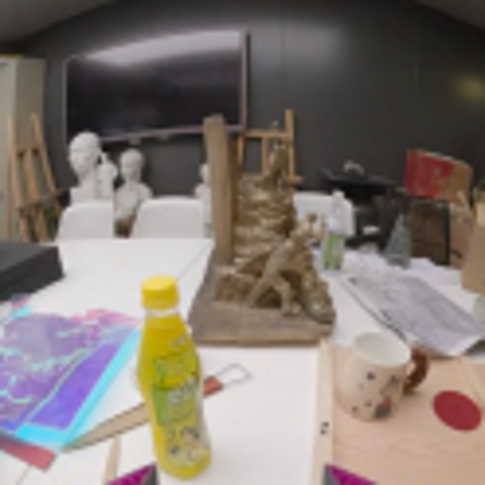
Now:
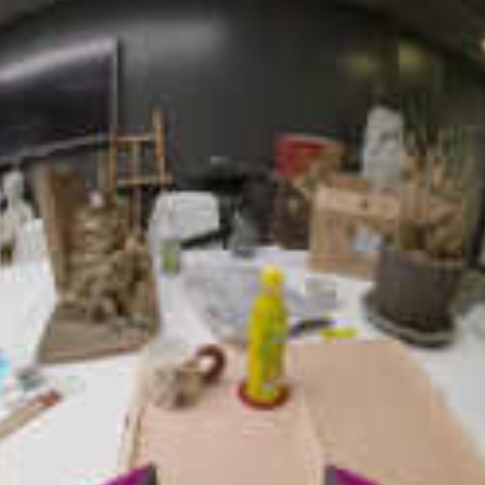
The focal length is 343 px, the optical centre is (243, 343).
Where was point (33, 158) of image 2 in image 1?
[153, 139]
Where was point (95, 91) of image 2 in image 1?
[222, 81]
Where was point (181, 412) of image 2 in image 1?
[378, 424]
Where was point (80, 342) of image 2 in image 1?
[244, 325]
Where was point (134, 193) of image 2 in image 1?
hidden
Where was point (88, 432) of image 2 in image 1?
[262, 435]
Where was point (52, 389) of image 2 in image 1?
[209, 376]
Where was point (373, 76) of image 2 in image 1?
out of view
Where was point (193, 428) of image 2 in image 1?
[395, 444]
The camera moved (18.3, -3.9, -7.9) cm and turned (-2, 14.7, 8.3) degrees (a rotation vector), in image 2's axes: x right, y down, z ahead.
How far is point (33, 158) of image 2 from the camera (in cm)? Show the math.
In image 1: (153, 139)
Lens distortion: too large to triangulate
Depth by eye ≈ 197.2 cm
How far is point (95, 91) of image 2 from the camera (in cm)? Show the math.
In image 1: (222, 81)
Lens distortion: too large to triangulate
Depth by eye ≈ 176.3 cm
